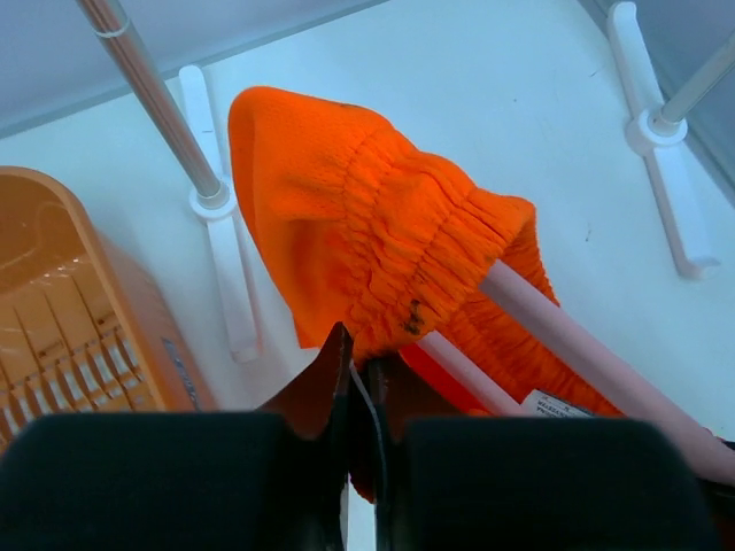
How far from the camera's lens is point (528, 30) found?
58.9 centimetres

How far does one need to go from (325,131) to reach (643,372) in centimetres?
46.8

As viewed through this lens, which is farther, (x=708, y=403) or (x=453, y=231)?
(x=708, y=403)

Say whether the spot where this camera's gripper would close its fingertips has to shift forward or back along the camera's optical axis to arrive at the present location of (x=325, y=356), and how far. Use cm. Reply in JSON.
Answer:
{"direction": "back", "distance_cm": 3.6}

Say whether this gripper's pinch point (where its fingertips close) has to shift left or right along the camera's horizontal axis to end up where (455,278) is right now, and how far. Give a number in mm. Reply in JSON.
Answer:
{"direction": "right", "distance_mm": 22}

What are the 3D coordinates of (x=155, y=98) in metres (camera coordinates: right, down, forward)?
(-0.159, -0.135, 0.330)

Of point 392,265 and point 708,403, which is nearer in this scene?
point 392,265

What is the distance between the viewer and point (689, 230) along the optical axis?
484 millimetres

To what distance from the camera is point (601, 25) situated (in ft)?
1.94

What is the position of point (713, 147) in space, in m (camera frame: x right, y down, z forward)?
(0.421, -0.162, 0.541)

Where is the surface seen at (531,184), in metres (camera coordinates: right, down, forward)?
(0.190, -0.112, 0.522)

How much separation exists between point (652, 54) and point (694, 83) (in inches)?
6.32

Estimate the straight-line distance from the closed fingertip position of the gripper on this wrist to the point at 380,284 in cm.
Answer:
4.0

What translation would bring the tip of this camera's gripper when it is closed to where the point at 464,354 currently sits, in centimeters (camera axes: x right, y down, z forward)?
(4.2, 1.2, 3.8)

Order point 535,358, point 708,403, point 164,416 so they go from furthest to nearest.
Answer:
point 708,403
point 535,358
point 164,416

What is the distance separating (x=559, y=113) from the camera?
0.55 metres

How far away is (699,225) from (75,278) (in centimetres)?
67.5

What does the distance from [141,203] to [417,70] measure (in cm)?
37.6

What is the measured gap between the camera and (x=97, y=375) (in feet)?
1.45

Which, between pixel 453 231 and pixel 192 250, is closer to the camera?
pixel 453 231

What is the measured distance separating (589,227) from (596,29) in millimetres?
292

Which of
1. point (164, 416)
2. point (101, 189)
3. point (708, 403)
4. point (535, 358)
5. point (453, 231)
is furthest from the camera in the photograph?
point (101, 189)

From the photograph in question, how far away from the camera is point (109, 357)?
0.45 metres

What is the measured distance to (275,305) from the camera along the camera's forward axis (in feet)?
1.58

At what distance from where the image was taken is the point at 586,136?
0.54 meters

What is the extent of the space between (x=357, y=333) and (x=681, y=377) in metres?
0.48

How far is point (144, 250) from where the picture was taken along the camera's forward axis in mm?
501
